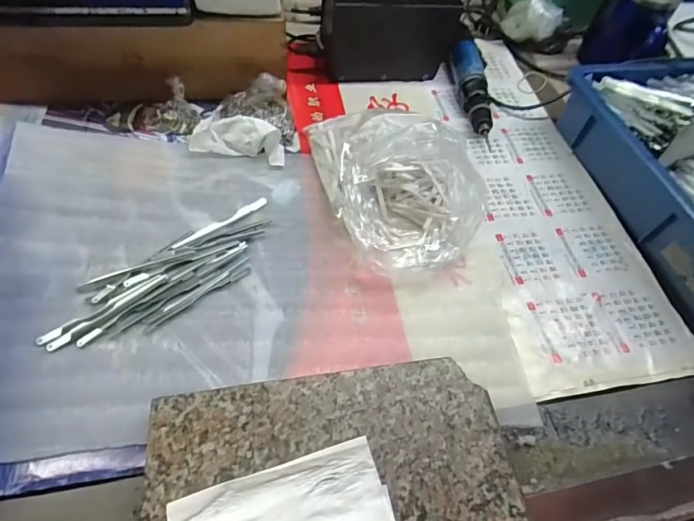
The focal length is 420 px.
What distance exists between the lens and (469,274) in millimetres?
414

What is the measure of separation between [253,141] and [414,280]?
227 millimetres

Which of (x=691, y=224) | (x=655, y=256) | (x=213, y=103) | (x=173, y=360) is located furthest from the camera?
(x=213, y=103)

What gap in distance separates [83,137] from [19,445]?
29.8 centimetres

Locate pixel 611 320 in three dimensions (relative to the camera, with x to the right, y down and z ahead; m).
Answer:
(0.256, 0.058, 0.404)

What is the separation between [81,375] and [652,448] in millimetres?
460

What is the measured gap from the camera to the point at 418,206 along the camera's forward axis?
443mm

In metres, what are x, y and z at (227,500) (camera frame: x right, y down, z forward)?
(-0.075, 0.151, 0.262)

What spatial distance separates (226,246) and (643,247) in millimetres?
441

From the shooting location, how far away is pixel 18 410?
1.010 ft

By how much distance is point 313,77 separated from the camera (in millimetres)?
569

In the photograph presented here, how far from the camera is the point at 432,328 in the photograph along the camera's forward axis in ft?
1.251

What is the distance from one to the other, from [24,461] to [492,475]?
1.069 ft

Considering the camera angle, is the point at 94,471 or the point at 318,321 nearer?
the point at 94,471

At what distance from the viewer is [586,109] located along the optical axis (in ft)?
1.612

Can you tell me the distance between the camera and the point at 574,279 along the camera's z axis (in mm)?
430

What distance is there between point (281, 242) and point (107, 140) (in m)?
0.219

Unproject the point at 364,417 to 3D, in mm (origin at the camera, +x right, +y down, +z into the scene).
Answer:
(13, 113, 301)

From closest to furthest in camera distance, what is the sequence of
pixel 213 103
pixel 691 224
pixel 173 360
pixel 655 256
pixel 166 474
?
pixel 166 474 < pixel 173 360 < pixel 691 224 < pixel 655 256 < pixel 213 103

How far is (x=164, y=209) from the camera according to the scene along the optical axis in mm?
422

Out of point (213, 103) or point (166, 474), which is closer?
point (166, 474)

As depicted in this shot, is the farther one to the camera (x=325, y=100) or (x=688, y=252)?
(x=325, y=100)

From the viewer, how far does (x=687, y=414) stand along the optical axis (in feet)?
1.177
